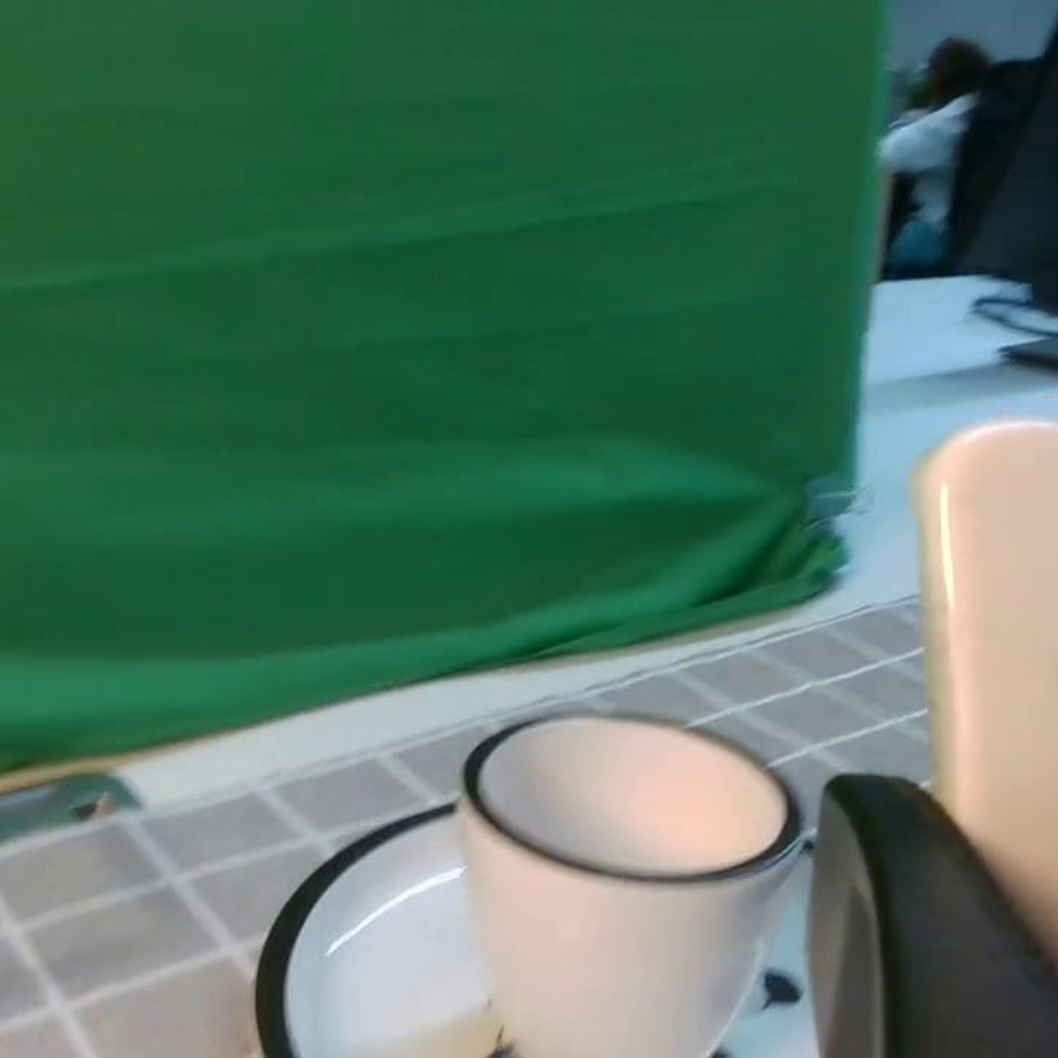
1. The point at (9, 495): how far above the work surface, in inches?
3.7
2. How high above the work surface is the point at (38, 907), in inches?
0.0
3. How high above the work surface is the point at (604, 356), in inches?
4.8
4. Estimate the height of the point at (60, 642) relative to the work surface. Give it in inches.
1.6
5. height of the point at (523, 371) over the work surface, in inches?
4.7
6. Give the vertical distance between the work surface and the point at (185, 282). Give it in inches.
6.2
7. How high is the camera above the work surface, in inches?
9.3
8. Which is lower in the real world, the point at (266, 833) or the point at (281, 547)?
point at (266, 833)
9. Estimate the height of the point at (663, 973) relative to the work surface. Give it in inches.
2.4
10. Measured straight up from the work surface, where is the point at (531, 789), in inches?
2.9
